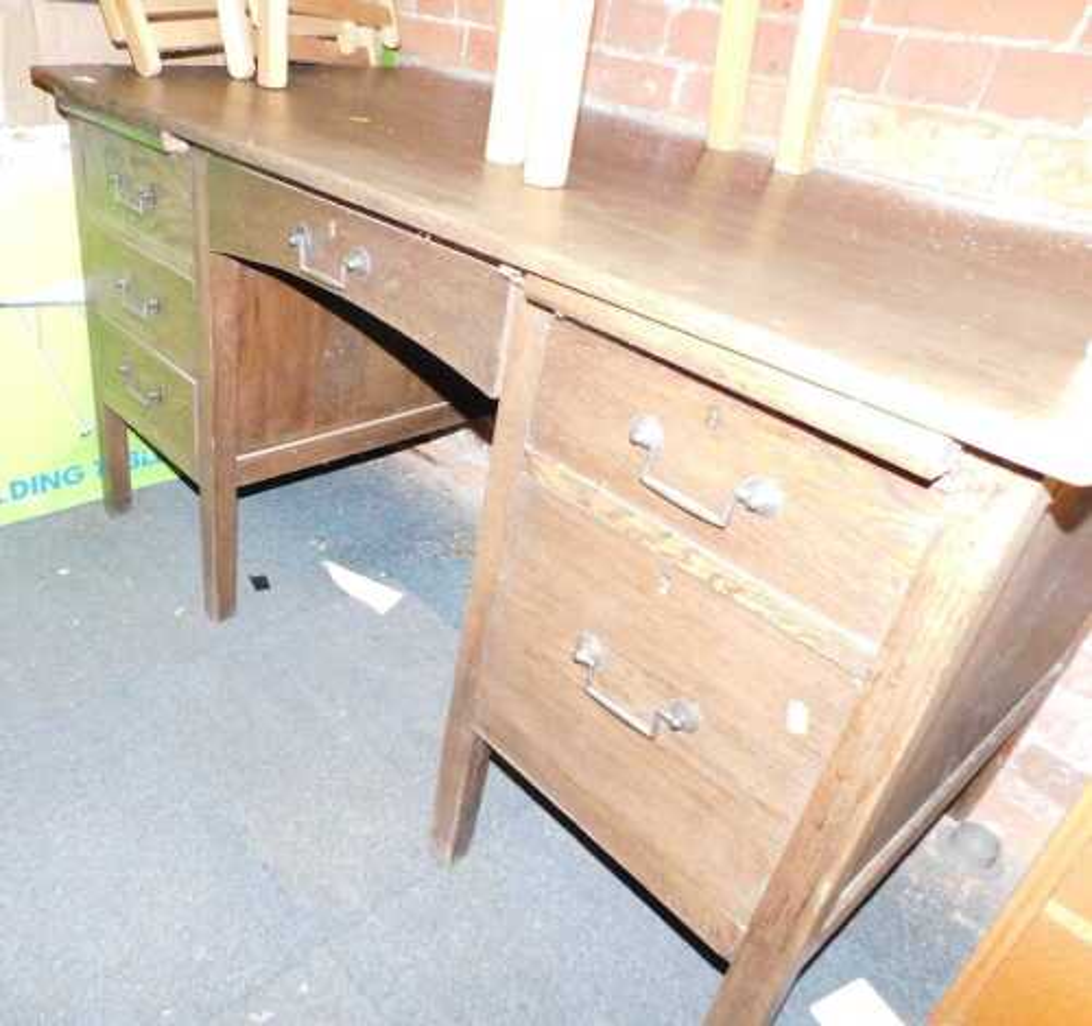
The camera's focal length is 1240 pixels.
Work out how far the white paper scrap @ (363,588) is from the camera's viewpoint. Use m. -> ~1.764 metres.
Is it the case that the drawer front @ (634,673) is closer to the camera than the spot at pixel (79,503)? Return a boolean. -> True
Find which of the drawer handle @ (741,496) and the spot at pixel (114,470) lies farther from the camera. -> The spot at pixel (114,470).
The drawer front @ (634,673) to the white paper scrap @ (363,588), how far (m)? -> ~0.786 metres.
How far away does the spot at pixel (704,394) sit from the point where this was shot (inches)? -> ~37.3 inches.
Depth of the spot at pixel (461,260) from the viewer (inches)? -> ~42.0 inches.
